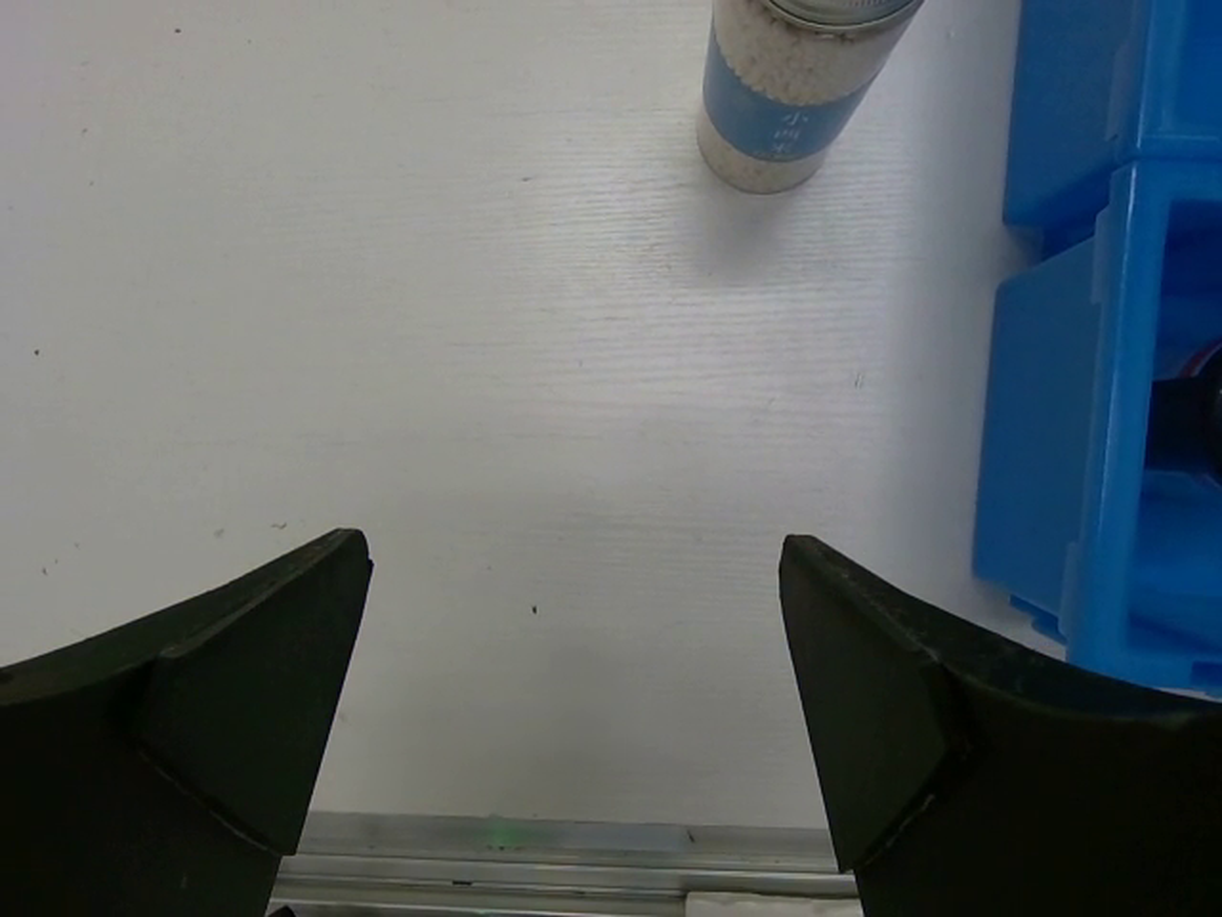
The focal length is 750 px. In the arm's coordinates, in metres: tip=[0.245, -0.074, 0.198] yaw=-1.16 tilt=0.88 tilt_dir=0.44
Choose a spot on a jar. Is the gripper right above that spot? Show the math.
Jar: at (791, 67)
Spot straight below the gripper: (604, 502)
Error right in the image ≈ 0.059 m
Error up in the image ≈ 0.133 m
Image right, in the arm's axes = (cos(yaw), sin(yaw)) = (cos(-1.16), sin(-1.16)) = (0.399, -0.917)
Image up, in the arm's axes = (-sin(yaw), cos(yaw)) = (0.917, 0.399)
Move = error right × image right + error up × image up = 0.059 × (0.399, -0.917) + 0.133 × (0.917, 0.399) = (0.146, -0.001) m
Goal = tip + move = (0.245, -0.074) + (0.146, -0.001) = (0.391, -0.075) m
Distance to move = √(0.146² + (-0.001)²) = 0.146 m
Lined up (within 0.02 m)? 0.146 ≥ 0.02, so no
